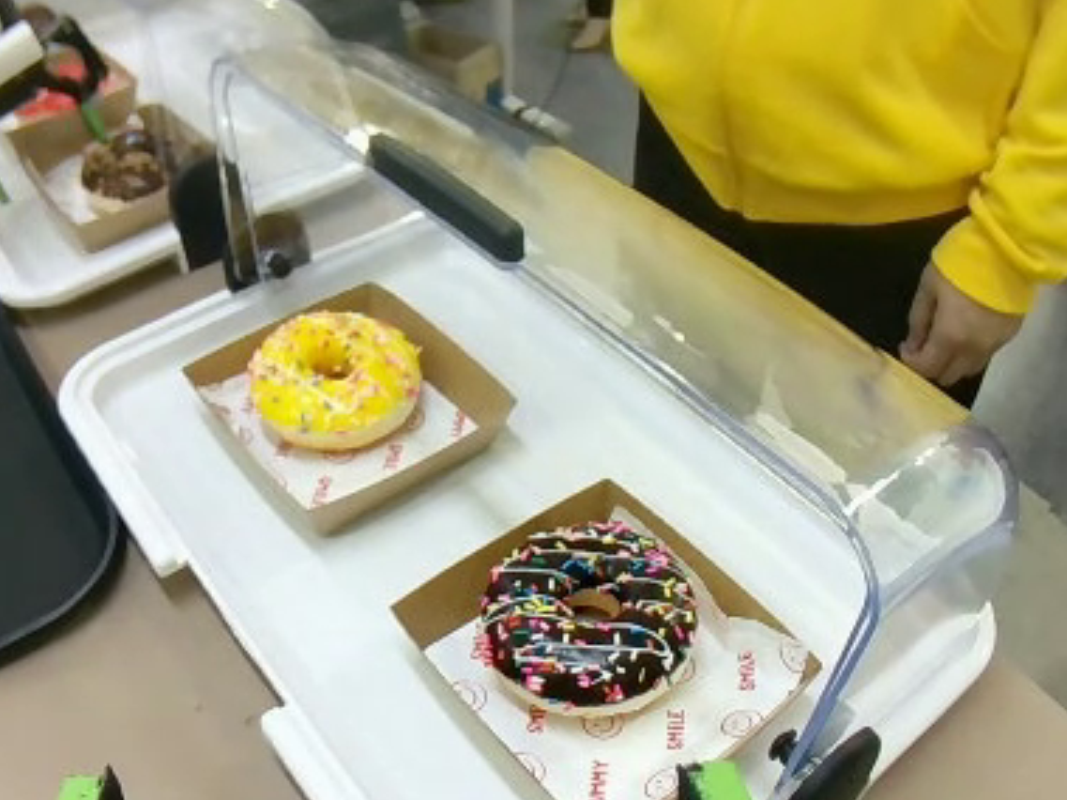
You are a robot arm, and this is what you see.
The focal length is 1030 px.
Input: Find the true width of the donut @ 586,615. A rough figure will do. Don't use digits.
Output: ninety-five millimetres
